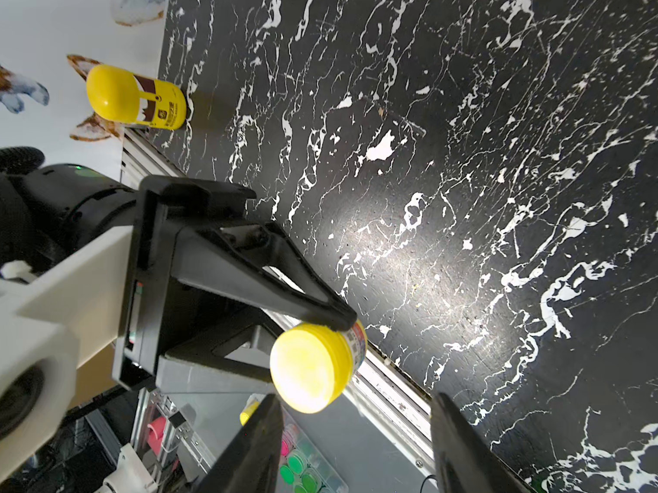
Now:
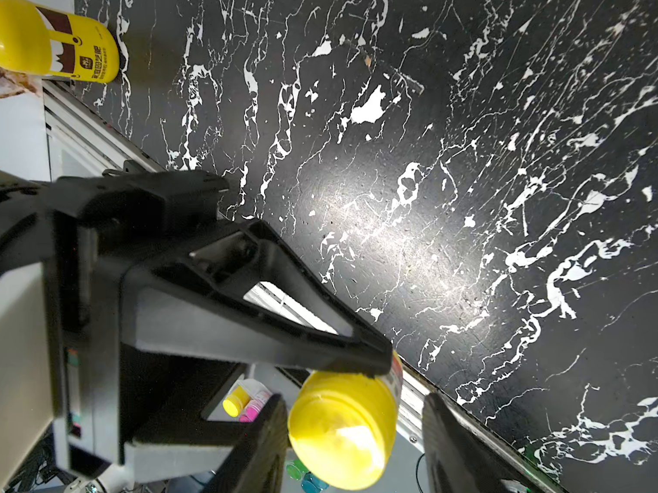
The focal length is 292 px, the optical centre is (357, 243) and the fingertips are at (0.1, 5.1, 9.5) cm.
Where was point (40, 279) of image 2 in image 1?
[130, 234]
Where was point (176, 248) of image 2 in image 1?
[213, 223]
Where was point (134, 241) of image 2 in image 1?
[188, 216]
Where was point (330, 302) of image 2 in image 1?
[316, 282]
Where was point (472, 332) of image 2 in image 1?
[474, 351]
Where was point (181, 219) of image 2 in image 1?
[219, 209]
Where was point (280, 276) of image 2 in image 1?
[283, 261]
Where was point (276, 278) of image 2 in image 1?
[280, 263]
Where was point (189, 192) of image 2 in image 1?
[226, 192]
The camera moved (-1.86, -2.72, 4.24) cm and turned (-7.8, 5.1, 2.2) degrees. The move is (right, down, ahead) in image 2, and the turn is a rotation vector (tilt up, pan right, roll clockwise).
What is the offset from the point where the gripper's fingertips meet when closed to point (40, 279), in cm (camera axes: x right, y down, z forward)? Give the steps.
Match in image 1: (130, 234)
Lens distortion: small
With the camera's turn undone = (130, 234) rotated by (7.8, -5.1, -2.2) degrees = (81, 202)
Disparity in y = 202 - 279 = -77 px
Pixels from centre = 202 - 243 = -41 px
Depth = (focal length * move down - pixels from centre * move ahead) / disparity = (292 * (-2.72) - (-41) * 4.24) / (-77) = (-794.24 - (-173.84)) / (-77) = -620.4 / (-77) = 8.1 cm
Right of the camera = (x - centre x) * depth / focal length = (40 - 357) * 8.1 / 292 = -8.8 cm
Down from the camera = (y - centre y) * depth / focal length = (279 - 243) * 8.1 / 292 = 1.0 cm
From the fingertips = (right, down, depth) - fingertips = (-8.8, 1.0, 8.1) - (0.1, 5.1, 9.5) = (-8.9, -4.1, -1.4) cm
Between the fingers? no
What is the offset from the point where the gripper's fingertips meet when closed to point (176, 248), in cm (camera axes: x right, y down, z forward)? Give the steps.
Match in image 1: (213, 223)
Lens distortion: small
With the camera's turn undone = (213, 223) rotated by (7.8, -5.1, -2.2) degrees = (175, 187)
Disparity in y = 187 - 248 = -61 px
Pixels from centre = 187 - 243 = -56 px
Depth = (focal length * move down - pixels from centre * move ahead) / disparity = (292 * (-2.72) - (-56) * 4.24) / (-61) = (-794.24 - (-237.44)) / (-61) = -556.8 / (-61) = 9.1 cm
Right of the camera = (x - centre x) * depth / focal length = (176 - 357) * 9.1 / 292 = -5.6 cm
Down from the camera = (y - centre y) * depth / focal length = (248 - 243) * 9.1 / 292 = 0.2 cm
From the fingertips = (right, down, depth) - fingertips = (-5.6, 0.2, 9.1) - (0.1, 5.1, 9.5) = (-5.7, -4.9, -0.4) cm
Between the fingers? no
